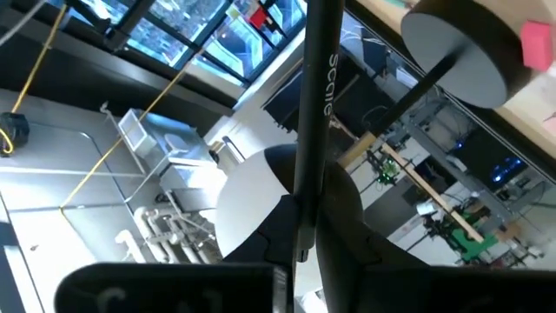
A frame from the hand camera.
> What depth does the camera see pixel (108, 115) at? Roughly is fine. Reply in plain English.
355 cm.
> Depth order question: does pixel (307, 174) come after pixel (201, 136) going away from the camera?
No.
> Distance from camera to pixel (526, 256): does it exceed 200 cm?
Yes.
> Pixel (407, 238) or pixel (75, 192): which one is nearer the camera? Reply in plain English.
Pixel (75, 192), it seems.
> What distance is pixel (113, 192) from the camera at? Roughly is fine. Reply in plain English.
The depth is 291 cm.
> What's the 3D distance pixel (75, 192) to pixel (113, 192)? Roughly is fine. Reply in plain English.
Somewhere around 36 cm.
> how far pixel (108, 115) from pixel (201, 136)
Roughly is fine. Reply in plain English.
I'd say 144 cm.
